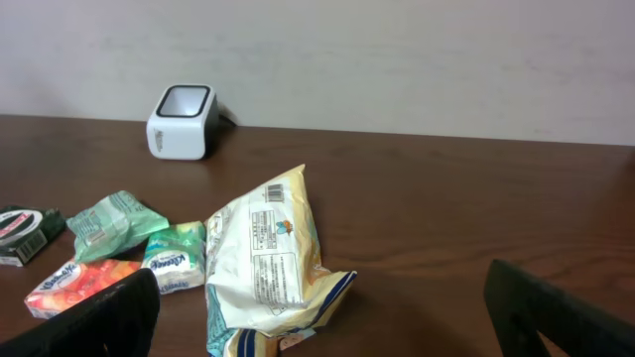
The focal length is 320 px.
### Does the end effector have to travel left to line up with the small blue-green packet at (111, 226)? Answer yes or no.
yes

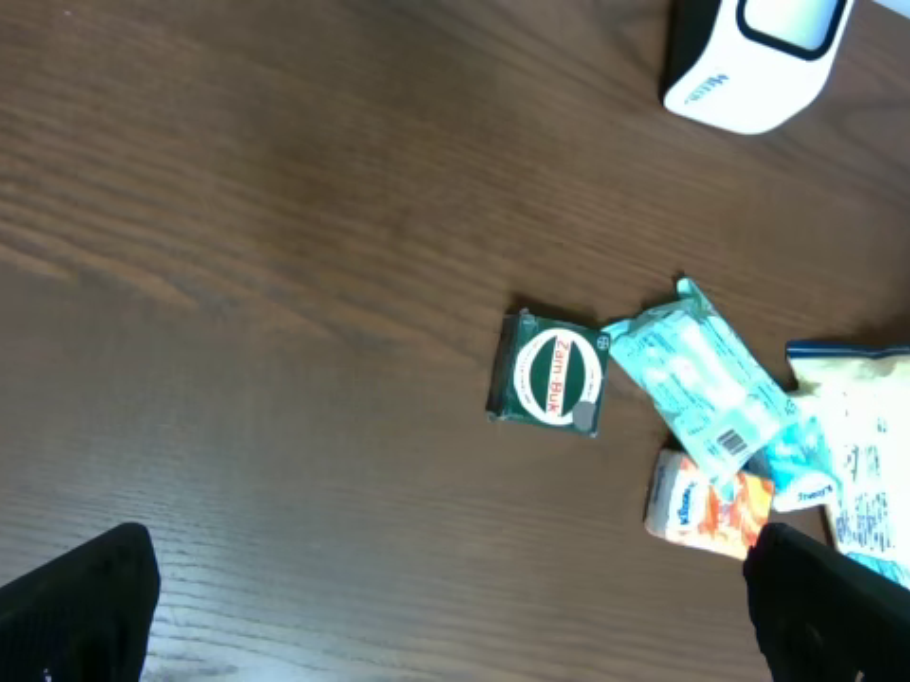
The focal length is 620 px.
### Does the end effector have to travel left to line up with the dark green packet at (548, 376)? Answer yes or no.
no

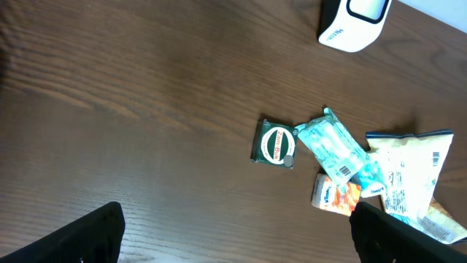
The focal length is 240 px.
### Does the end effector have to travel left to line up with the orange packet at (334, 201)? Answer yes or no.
no

